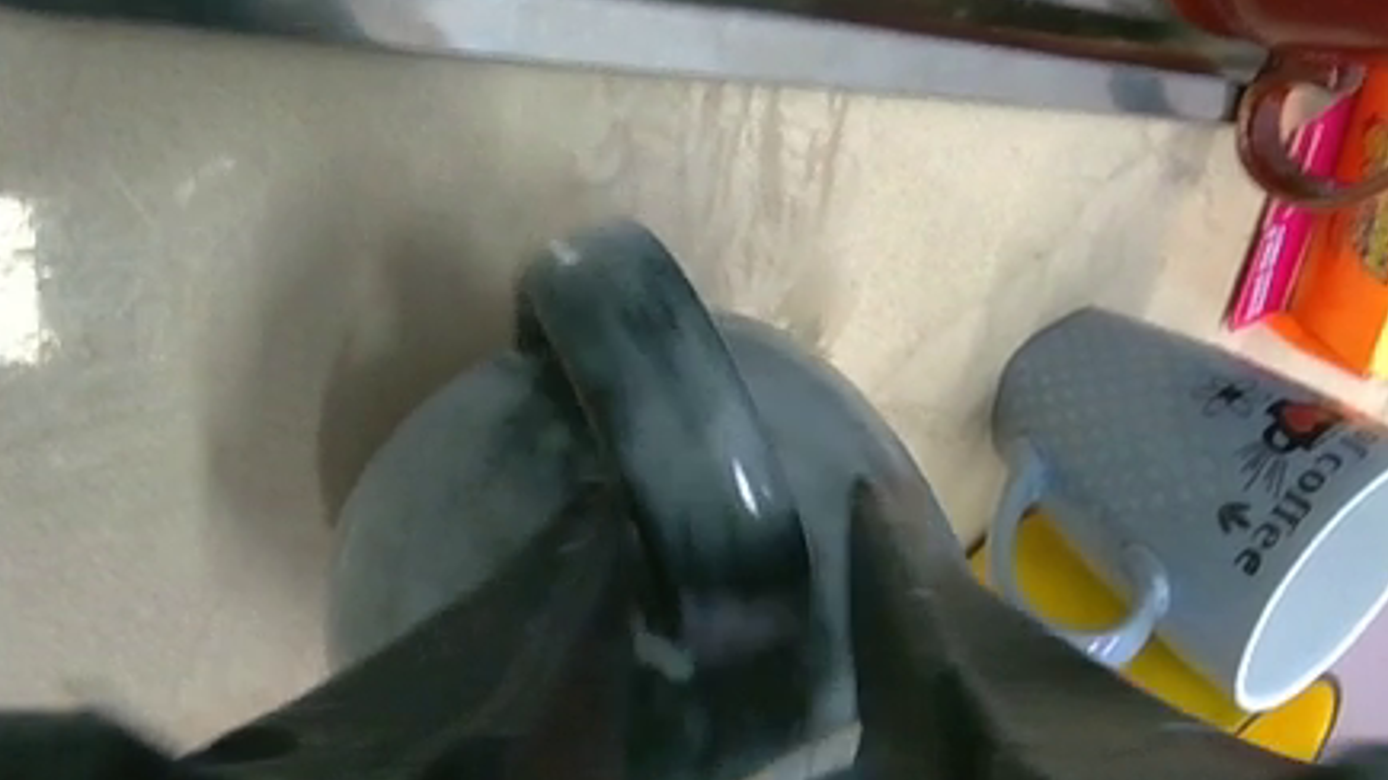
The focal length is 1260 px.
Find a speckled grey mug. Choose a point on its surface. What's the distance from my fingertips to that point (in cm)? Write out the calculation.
Where the fingertips would meet: at (736, 500), depth ~ 14.9 cm
Speckled grey mug: at (1252, 513), depth ~ 25.8 cm
Forward = object depth - fingertip depth = 25.8 - 14.9 = 10.9 cm
Right of the fingertips ~ 10.5 cm
Down from the fingertips ~ 1.6 cm
Straight-line distance = sqrt(forward**2 + right**2 + down**2) = sqrt(10.9**2 + 10.5**2 + 1.6**2) = 15.2 cm
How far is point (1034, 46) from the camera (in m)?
0.248
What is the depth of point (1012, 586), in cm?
27.8
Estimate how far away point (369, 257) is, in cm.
19.2
